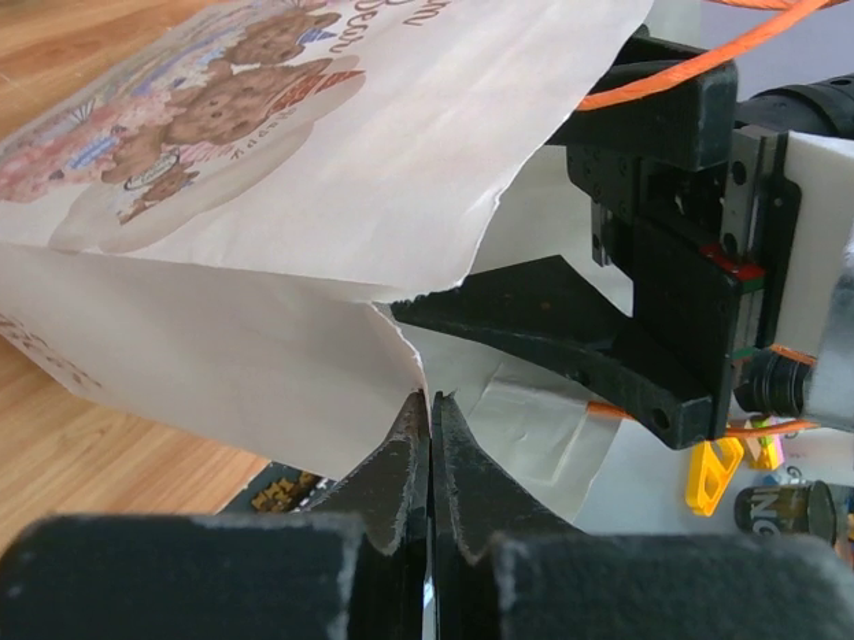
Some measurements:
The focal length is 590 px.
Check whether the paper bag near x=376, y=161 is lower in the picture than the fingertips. No.
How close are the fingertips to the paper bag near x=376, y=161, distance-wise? Approx. 6.0 centimetres.
